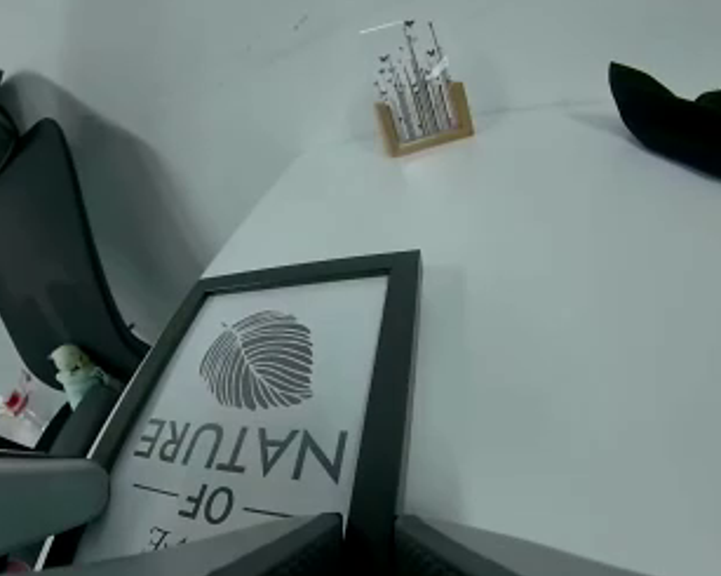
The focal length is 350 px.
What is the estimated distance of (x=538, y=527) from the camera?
0.099 meters

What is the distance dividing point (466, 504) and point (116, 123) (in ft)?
2.496

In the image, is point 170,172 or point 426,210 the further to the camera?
point 170,172

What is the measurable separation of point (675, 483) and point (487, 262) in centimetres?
15.8

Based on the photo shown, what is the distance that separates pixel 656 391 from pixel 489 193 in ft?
0.679

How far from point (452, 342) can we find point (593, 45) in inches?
18.57

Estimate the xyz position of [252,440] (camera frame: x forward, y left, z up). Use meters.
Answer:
(0.135, 0.046, -0.063)

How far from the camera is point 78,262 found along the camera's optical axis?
559mm

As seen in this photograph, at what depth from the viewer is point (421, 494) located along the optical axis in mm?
120

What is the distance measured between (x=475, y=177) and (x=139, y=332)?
0.979 meters

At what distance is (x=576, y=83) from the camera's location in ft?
1.346

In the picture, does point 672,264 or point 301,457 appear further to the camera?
point 672,264

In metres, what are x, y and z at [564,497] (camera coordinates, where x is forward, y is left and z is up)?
(0.104, -0.075, -0.074)

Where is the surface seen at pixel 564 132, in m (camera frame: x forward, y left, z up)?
(0.359, -0.226, 0.179)

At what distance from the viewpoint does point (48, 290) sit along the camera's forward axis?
1.974 ft

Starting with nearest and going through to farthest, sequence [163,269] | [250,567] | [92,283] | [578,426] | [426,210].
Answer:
[250,567] < [578,426] < [426,210] < [92,283] < [163,269]

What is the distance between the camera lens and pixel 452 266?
0.226m

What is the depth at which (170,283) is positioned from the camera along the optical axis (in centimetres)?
78.7

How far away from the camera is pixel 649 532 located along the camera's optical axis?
3.29 inches

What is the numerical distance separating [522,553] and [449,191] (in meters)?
0.287

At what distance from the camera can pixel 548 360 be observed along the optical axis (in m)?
0.152

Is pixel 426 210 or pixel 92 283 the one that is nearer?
pixel 426 210

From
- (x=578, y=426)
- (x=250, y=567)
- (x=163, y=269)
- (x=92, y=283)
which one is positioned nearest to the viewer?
(x=250, y=567)
